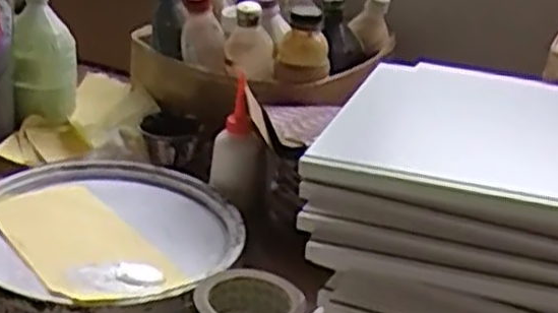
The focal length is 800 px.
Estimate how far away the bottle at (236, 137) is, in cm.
87.9
